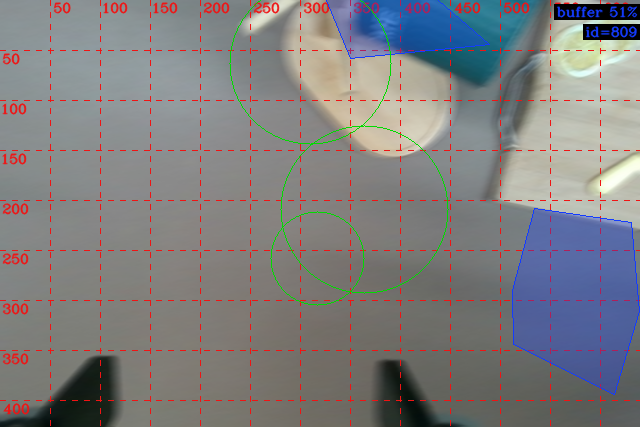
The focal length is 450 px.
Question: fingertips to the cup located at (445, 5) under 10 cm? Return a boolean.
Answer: False

